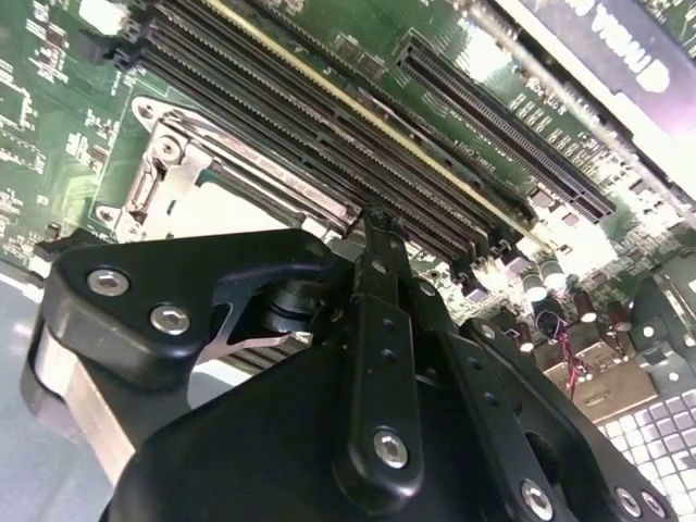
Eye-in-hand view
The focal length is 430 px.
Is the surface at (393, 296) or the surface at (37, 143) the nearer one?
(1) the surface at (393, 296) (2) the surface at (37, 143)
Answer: 1
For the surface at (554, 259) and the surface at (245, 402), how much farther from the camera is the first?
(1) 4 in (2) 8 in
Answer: 1
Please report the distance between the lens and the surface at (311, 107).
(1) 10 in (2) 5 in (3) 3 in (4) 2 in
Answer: 2
